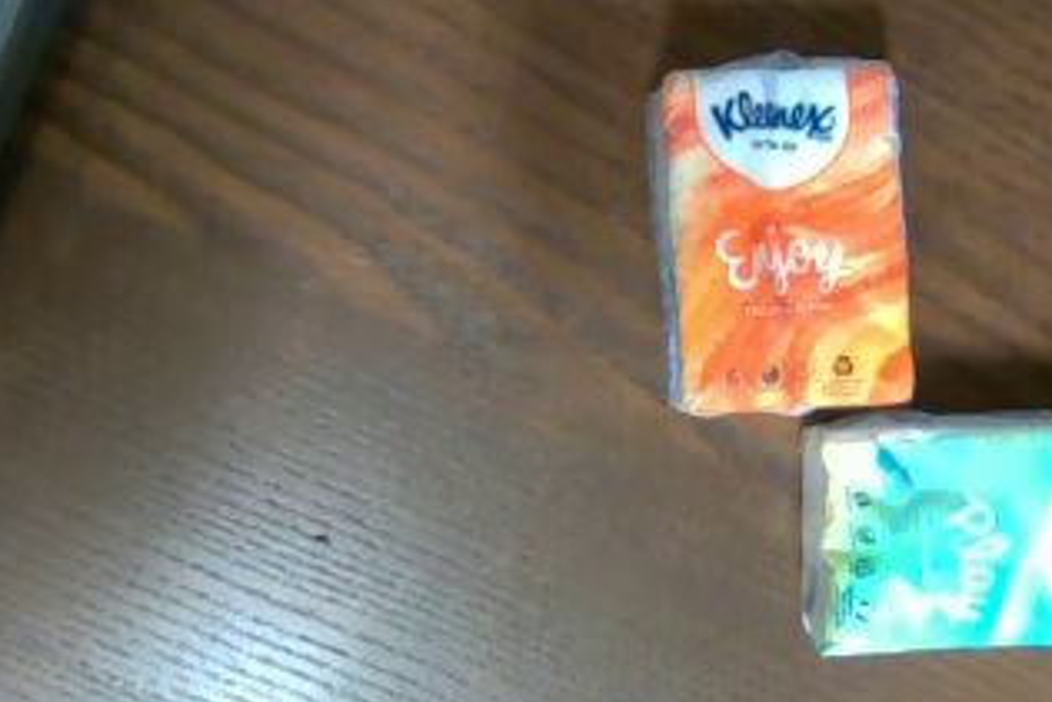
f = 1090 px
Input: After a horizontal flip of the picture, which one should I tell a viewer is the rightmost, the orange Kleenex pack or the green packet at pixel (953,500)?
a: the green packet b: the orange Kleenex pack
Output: b
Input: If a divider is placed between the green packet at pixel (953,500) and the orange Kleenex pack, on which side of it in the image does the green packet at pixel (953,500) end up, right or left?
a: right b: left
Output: a
